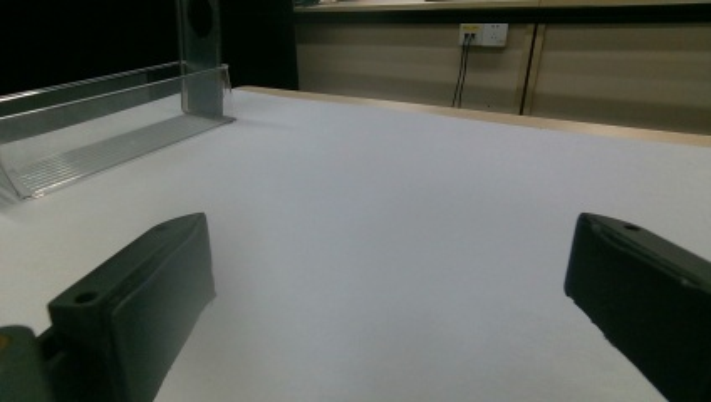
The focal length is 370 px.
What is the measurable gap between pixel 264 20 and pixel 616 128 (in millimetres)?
1202

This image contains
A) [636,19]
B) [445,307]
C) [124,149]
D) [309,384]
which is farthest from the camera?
[636,19]

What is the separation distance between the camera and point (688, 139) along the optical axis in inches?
16.18

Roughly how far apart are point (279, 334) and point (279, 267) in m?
0.05

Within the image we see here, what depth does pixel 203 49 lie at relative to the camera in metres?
0.46

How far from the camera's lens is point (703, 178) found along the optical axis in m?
0.30

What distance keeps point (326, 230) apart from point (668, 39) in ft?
4.88

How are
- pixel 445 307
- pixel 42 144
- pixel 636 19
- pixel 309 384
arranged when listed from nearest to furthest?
pixel 309 384 → pixel 445 307 → pixel 42 144 → pixel 636 19

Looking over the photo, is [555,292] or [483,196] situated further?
[483,196]

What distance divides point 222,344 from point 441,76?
1536 millimetres

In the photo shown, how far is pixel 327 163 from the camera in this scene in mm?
366

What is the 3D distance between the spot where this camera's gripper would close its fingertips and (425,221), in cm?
16.0

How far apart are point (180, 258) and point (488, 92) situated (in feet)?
5.23

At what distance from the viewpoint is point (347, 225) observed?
26.8 centimetres

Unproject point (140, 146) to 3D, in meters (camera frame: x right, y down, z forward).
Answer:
(-0.236, -0.060, 0.399)

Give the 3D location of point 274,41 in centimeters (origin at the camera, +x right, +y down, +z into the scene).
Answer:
(-30.3, -59.8, 136.0)

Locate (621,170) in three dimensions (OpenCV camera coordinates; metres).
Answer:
(0.233, -0.027, 0.317)

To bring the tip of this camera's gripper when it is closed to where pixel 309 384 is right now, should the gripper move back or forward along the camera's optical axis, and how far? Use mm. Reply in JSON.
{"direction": "forward", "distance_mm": 50}

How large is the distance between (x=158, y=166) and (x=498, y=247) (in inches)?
13.33

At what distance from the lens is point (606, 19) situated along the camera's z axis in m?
0.92

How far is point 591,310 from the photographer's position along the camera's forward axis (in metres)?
0.09

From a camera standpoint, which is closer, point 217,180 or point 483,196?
point 483,196

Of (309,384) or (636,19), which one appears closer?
(309,384)

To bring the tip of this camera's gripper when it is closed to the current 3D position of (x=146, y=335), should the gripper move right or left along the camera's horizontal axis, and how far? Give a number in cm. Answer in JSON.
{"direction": "left", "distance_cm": 4.5}

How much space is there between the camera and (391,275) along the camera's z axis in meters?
0.22

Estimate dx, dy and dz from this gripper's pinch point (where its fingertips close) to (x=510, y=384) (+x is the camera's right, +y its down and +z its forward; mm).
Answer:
(58, 72, 43)

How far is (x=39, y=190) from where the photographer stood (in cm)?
33.6
